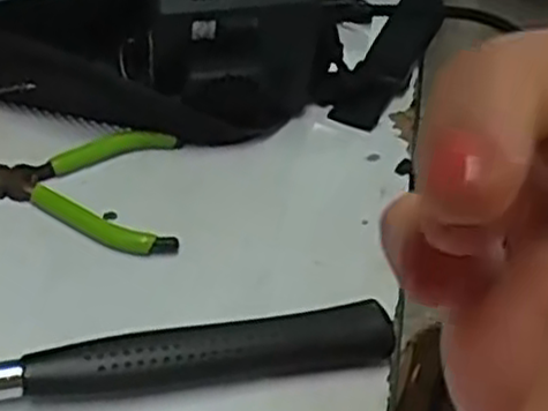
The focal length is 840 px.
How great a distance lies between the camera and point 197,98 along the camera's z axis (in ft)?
1.272

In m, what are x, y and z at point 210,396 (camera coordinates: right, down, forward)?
(-0.022, 0.066, 0.287)

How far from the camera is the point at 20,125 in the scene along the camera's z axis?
40.8 cm

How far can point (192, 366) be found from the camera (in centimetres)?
28.9

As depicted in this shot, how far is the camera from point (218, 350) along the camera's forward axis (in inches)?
11.56

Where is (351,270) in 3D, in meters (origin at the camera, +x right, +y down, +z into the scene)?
(0.032, 0.027, 0.356)

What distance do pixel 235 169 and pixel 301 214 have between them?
0.040 meters

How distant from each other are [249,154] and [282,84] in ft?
0.126

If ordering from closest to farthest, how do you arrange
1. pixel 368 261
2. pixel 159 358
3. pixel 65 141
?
pixel 159 358, pixel 368 261, pixel 65 141

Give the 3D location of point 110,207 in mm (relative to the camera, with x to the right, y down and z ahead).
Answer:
(-73, 1, 370)

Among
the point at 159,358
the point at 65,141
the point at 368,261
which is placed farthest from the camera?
the point at 65,141

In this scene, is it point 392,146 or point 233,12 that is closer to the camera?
point 233,12

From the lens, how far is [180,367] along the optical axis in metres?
0.288

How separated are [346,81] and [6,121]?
0.572ft

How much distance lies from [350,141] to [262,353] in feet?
0.532

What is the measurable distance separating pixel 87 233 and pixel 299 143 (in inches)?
4.94

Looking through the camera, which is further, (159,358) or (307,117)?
(307,117)

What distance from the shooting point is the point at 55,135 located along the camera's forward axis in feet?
1.334

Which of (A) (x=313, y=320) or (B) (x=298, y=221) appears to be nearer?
(A) (x=313, y=320)

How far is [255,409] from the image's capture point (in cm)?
28.8

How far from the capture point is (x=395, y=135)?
17.24 inches

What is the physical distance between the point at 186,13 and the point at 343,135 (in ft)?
0.357

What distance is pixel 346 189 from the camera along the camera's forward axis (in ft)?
1.314
